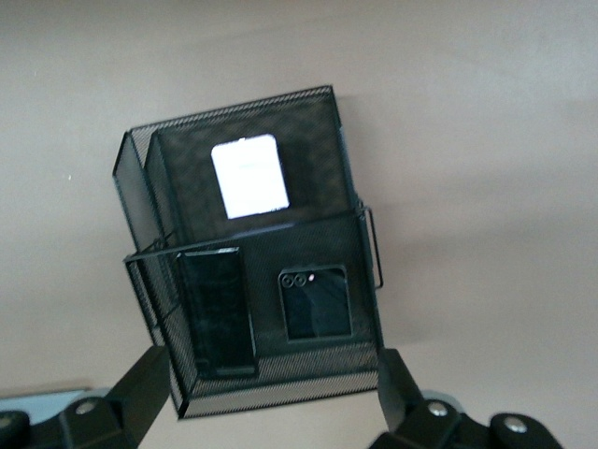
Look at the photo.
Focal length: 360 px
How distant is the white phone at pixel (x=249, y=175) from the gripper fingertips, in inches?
approx. 14.1 in
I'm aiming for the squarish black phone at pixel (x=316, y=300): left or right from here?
right
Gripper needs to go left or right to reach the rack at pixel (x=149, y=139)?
left
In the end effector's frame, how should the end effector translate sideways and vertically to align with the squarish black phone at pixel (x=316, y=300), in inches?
right: 1.1 in, down: 1.8 in
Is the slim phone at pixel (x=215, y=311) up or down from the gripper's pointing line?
down
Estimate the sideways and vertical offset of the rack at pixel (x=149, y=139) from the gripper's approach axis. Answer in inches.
left: 7.1 in, up: 5.3 in
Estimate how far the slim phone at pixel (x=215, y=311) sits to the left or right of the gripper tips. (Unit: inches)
left: 3.7 in
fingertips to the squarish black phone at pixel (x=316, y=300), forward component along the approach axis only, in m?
approx. 0.216 m
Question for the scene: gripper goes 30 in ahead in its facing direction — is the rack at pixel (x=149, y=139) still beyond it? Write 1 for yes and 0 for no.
0
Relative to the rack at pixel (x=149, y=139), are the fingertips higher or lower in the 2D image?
lower
